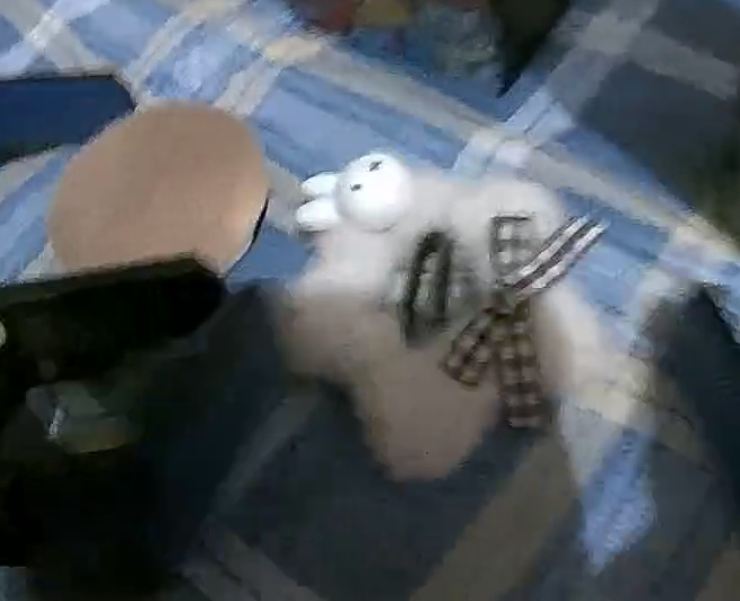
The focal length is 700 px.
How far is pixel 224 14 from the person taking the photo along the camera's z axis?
0.614 feet

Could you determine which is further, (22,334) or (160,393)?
(160,393)

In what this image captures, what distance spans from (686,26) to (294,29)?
10.5 centimetres

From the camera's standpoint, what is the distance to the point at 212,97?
0.558ft

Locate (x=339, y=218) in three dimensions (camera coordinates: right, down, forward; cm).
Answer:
(-0.6, -1.5, 12.6)

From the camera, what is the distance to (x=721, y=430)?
9.8cm

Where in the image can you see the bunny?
[445,298]

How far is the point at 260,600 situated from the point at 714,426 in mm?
79

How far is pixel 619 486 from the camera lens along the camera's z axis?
0.354ft

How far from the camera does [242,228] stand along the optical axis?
143mm

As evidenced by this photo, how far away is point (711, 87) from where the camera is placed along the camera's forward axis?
142 millimetres

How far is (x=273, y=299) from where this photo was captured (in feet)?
0.445

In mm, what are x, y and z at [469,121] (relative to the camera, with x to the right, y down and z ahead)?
(22, -40, 150)

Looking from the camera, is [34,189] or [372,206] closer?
[372,206]

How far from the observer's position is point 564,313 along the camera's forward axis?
116 millimetres

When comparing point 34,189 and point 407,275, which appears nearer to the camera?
point 407,275

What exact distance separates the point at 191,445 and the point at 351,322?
39 mm

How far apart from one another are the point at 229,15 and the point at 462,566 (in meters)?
0.157
